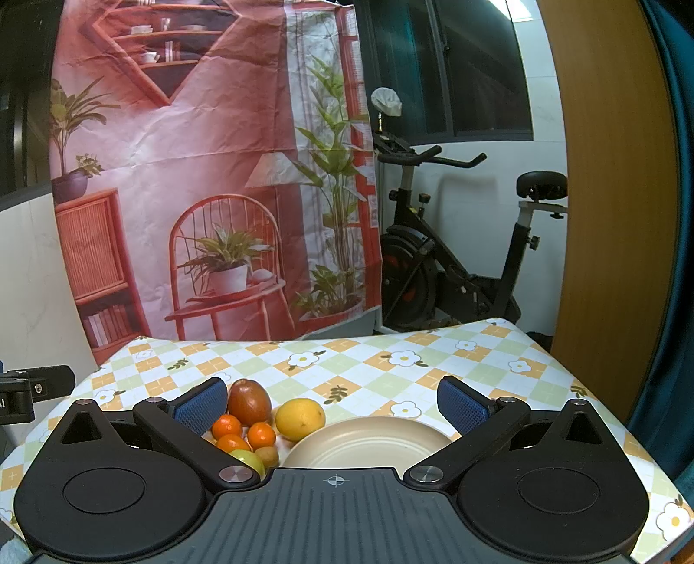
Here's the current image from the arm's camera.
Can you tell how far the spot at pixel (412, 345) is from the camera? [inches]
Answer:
It's 23.4 inches away.
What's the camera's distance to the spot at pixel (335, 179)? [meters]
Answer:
I'd say 1.250 meters.
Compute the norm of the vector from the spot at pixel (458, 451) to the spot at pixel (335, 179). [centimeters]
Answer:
Estimated: 130.1 centimeters.
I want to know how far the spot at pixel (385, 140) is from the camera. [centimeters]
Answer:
Approximately 137.4 centimeters.
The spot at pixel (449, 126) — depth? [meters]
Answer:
About 1.485 meters.
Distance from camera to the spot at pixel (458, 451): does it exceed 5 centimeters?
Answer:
Yes
